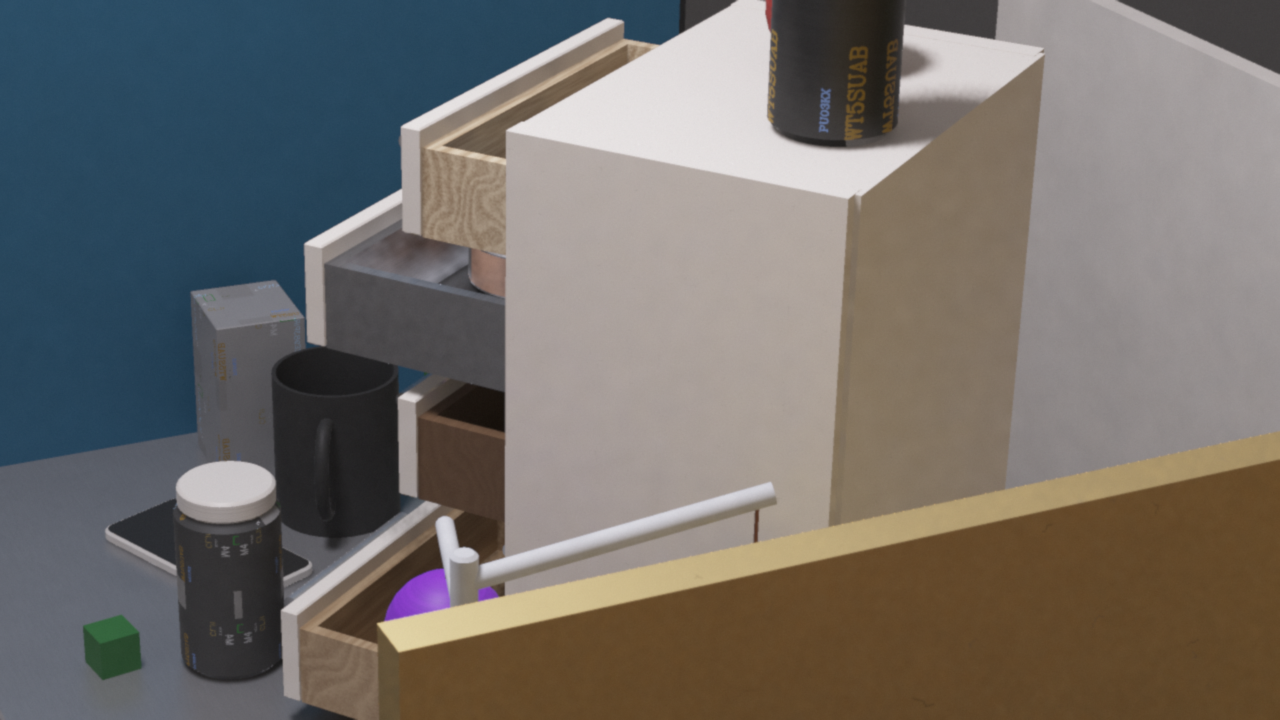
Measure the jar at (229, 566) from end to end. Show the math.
Actual span: about 14.1 cm
Opposite edges: (224, 461), (235, 678)
Span in the image = sqrt((235 - 224)^2 + (678 - 461)^2) = 217 px
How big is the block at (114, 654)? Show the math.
Actual span: about 3.7 cm
Opposite edges: (104, 619), (120, 674)
Span in the image = sqrt((120 - 104)^2 + (674 - 619)^2) = 57 px
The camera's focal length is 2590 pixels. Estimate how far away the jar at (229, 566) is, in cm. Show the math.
Distance from the camera = focal length * actual span / span in the image = 2590 * 14.1 / 217 = 168.3 cm
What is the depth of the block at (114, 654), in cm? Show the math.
Distance from the camera = focal length * actual span / span in the image = 2590 * 3.7 / 57 = 168.1 cm
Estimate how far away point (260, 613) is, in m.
1.67
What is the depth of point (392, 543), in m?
1.70
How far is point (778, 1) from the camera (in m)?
1.35
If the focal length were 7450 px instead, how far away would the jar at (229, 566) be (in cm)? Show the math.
Distance from the camera = focal length * actual span / span in the image = 7450 * 14.1 / 217 = 484.1 cm
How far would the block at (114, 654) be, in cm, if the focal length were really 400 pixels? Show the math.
Distance from the camera = focal length * actual span / span in the image = 400 * 3.7 / 57 = 26.0 cm
